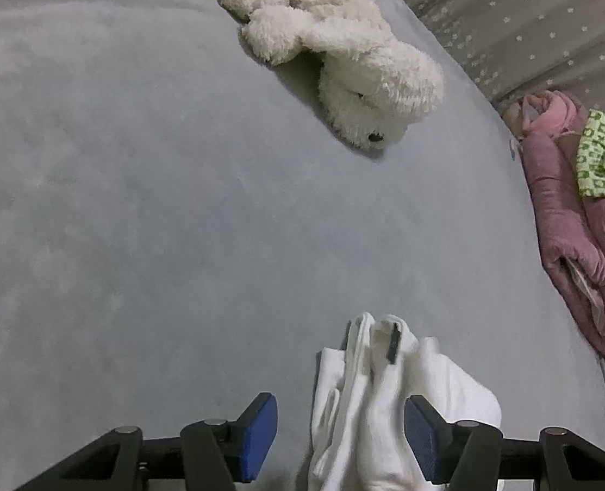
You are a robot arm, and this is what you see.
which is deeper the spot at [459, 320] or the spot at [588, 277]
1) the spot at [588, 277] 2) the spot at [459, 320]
1
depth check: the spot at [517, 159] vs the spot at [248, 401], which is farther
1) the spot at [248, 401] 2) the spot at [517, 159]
2
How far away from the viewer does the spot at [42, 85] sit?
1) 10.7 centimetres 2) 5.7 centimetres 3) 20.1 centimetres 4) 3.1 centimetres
3
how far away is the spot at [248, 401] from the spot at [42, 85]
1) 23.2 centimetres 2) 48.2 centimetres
1
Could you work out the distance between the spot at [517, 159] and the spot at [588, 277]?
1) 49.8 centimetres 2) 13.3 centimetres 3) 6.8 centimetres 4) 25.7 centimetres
1
